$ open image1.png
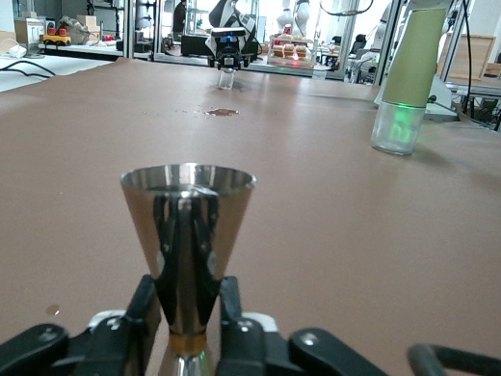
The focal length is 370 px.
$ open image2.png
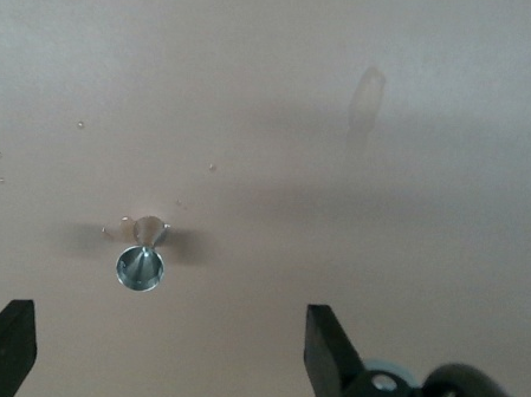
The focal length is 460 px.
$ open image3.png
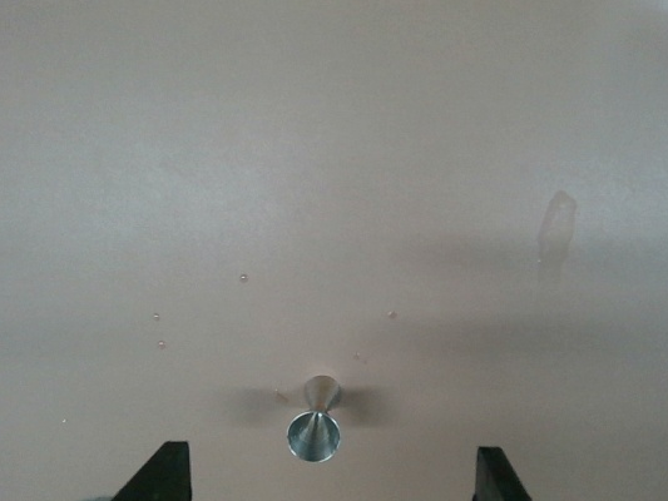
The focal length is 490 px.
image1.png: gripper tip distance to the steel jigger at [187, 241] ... 0.065 metres.
